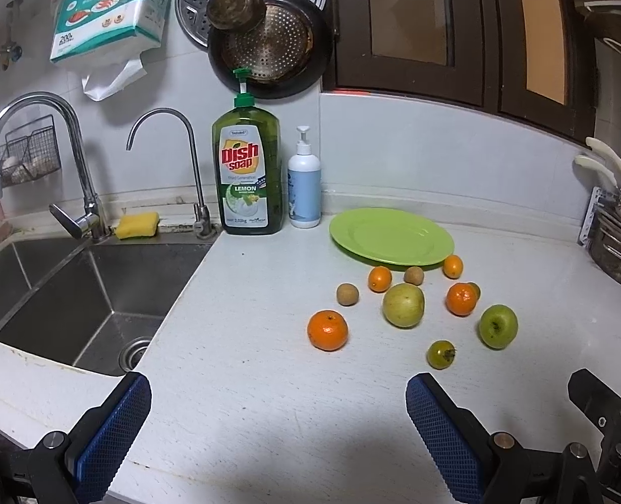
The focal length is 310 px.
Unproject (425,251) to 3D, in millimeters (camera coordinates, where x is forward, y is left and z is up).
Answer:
(498, -193, 4)

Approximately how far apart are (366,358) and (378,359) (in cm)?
1.2

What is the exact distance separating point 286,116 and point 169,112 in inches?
8.72

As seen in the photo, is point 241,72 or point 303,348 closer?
point 303,348

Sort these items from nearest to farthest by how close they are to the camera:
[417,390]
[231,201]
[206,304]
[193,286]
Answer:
[417,390]
[206,304]
[193,286]
[231,201]

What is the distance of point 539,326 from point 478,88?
51.9 cm

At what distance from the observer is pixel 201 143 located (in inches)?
23.38

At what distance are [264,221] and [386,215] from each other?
24.4cm

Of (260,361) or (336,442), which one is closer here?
(336,442)

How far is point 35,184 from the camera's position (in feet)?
2.077

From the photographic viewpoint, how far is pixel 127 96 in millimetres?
534

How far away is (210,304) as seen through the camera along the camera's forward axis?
0.375 metres

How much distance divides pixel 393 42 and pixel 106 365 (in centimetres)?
93.6

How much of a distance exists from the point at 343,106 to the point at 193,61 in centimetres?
31.0

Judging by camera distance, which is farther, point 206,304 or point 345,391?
point 206,304

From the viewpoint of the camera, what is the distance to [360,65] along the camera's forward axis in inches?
22.27

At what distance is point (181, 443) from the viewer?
8.07 inches

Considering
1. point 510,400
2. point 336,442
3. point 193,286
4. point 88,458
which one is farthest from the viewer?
point 193,286

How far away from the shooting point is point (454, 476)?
0.209ft

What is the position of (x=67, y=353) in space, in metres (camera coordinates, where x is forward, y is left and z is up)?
(0.491, 0.522, -0.207)

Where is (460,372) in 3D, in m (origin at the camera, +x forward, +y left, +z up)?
(0.282, -0.162, -0.121)

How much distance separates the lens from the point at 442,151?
0.577 m

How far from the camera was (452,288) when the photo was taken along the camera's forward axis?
1.198 feet
